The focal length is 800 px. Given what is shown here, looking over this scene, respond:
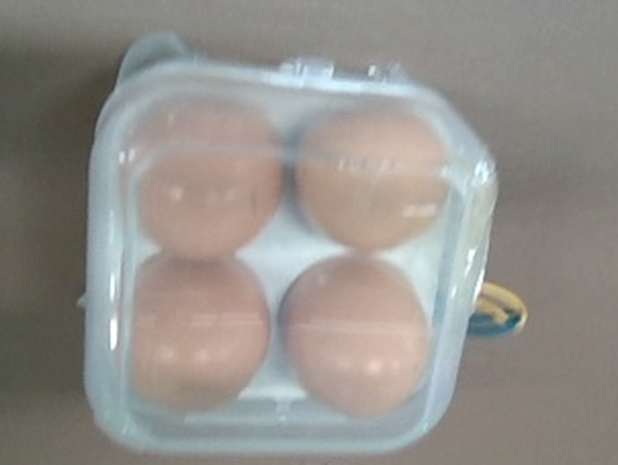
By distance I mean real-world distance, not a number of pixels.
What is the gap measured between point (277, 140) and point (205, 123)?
1.9cm

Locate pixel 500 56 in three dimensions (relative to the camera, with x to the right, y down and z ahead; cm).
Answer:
(6.2, -5.7, 25.2)

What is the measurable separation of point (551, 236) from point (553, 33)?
0.231 feet

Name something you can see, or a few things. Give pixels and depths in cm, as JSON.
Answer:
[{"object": "box", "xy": [285, 255], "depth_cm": 22.2}]

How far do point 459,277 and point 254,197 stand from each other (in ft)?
0.20

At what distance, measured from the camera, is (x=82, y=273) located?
0.26 metres

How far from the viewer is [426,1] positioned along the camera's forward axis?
0.800 feet

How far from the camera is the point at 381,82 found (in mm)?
243

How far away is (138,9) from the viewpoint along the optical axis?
0.767ft

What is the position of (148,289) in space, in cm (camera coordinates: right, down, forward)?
(-4.3, 1.5, 22.0)

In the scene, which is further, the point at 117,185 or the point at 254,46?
the point at 254,46

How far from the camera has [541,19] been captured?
25.0 cm

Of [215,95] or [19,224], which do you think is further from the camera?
[19,224]

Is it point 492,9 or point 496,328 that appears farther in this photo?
point 496,328

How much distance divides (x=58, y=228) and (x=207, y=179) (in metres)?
0.07

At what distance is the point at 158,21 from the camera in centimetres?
23.6

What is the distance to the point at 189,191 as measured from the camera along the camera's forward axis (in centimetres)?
20.7

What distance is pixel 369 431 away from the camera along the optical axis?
0.23m
